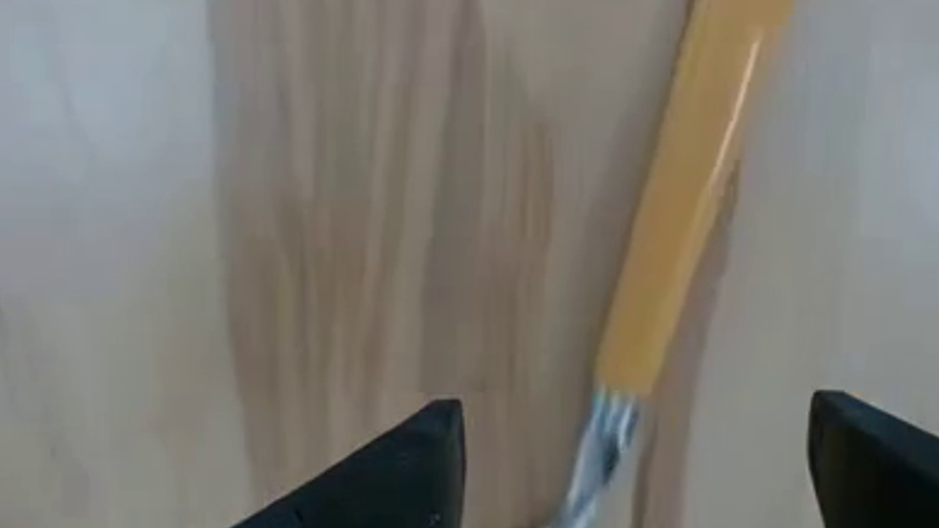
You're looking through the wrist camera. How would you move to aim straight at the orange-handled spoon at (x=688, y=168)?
1.7 cm right and 2.3 cm up.
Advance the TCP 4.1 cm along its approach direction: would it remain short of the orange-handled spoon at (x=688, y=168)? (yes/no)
yes
